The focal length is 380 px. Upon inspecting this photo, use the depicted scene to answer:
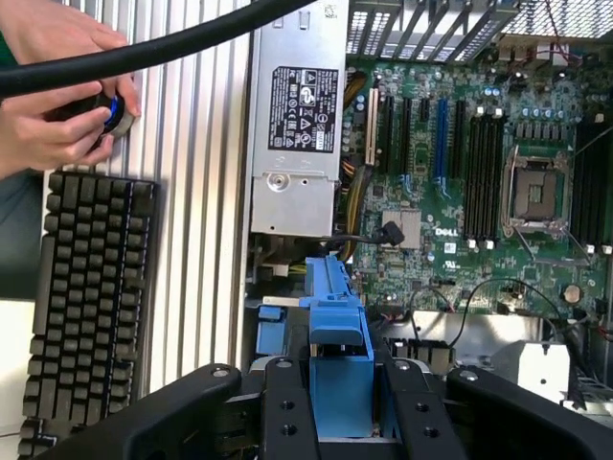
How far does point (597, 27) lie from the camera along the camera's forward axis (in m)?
0.383

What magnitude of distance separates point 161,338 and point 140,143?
24.4cm

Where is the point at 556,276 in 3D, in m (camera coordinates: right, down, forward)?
(0.296, 0.050, 0.442)

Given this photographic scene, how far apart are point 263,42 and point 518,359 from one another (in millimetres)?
369

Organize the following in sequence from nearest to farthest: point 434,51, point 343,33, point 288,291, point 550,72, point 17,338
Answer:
point 343,33 → point 288,291 → point 434,51 → point 550,72 → point 17,338

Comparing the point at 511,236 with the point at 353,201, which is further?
the point at 511,236

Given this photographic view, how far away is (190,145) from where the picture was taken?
463mm

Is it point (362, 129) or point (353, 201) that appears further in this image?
point (362, 129)

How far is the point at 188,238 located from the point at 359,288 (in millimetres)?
218

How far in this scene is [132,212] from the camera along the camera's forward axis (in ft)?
1.446

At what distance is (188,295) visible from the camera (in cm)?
46.6

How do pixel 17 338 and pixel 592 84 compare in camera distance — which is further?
pixel 17 338

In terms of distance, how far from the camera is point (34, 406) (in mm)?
437

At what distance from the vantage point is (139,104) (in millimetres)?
457

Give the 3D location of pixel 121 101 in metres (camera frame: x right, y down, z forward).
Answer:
(-0.219, -0.158, 0.443)

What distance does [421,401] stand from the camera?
0.090 meters

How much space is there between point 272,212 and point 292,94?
9.2cm

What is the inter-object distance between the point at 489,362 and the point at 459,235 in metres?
0.162

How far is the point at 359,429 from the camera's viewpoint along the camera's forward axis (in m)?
0.117

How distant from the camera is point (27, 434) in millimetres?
441

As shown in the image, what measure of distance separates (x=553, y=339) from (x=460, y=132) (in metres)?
0.275

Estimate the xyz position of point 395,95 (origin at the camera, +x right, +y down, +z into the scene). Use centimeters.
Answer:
(10.4, -16.3, 43.9)

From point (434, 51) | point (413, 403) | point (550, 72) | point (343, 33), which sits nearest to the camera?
point (413, 403)
